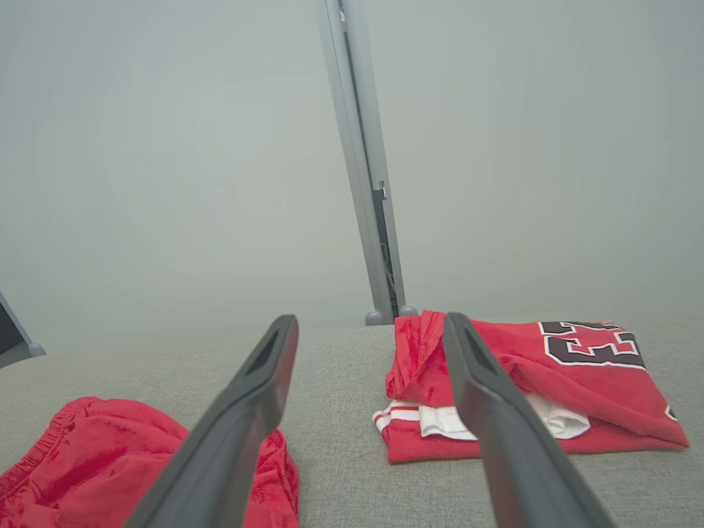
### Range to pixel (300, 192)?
70.8cm

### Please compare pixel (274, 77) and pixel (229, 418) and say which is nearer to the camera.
Pixel (229, 418)

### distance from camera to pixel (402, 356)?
31.9cm

